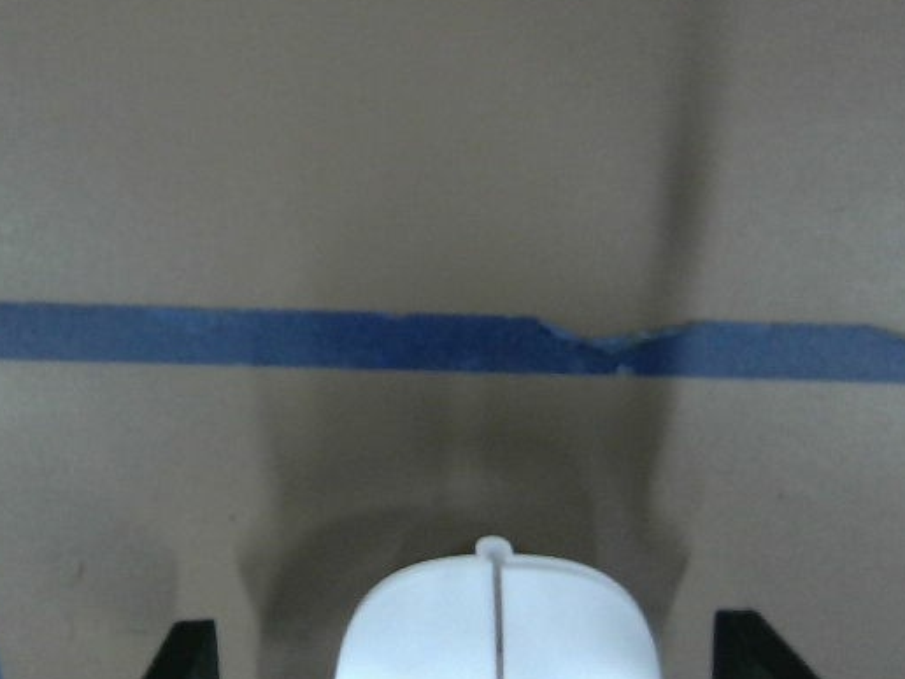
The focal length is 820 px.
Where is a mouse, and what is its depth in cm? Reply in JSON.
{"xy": [495, 653], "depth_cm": 13.3}
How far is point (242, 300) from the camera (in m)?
0.129
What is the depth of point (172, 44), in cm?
11.5
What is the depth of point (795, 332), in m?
0.130
